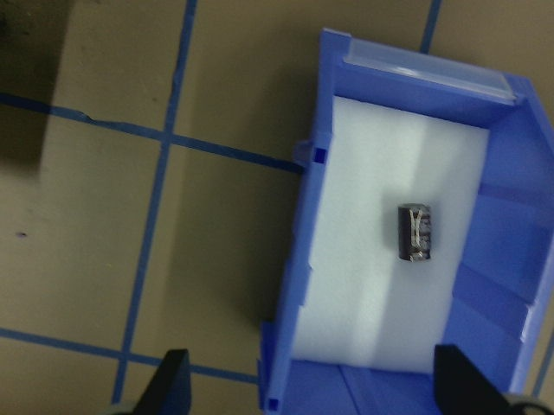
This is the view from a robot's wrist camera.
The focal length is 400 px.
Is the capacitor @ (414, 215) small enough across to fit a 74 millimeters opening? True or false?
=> true
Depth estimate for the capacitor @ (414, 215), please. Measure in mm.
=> 407 millimeters
